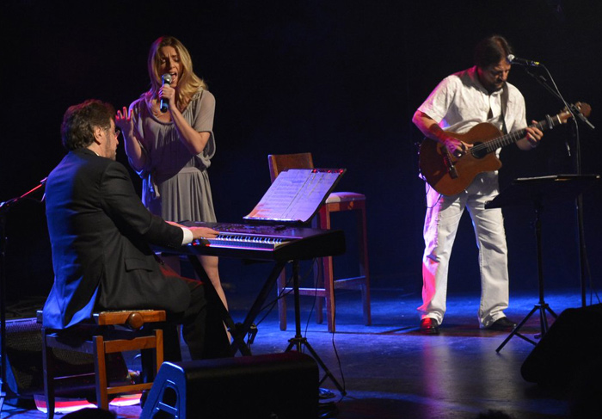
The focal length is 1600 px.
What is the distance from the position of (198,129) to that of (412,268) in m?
7.06

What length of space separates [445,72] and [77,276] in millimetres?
7854

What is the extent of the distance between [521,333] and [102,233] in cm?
420

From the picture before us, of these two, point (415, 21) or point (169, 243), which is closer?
point (169, 243)

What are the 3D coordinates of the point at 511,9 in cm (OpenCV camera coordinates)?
(185, -176, 1404)

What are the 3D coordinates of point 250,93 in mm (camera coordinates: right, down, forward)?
(-495, -1142, 15709)

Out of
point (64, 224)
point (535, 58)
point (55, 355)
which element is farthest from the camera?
point (535, 58)

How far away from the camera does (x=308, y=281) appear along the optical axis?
15.4m

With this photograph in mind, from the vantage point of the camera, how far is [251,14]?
15.4 m

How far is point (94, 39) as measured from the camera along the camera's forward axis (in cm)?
1388

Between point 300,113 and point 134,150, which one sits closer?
point 134,150

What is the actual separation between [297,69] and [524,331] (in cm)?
581

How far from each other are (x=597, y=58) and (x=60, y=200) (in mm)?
7841

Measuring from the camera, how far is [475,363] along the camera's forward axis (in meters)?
9.10

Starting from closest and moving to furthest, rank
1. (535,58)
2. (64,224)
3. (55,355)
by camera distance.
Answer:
(64,224)
(55,355)
(535,58)

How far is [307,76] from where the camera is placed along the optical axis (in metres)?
15.8

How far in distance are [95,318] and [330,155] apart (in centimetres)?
910

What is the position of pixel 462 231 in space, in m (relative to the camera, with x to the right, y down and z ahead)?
(1.48, 0.20, 14.69)

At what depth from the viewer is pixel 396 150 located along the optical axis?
15.8 m

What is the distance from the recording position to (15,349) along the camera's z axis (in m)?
8.34

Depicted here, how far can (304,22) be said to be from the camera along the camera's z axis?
51.1 ft

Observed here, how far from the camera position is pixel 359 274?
1618 cm

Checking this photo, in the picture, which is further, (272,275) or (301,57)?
(301,57)
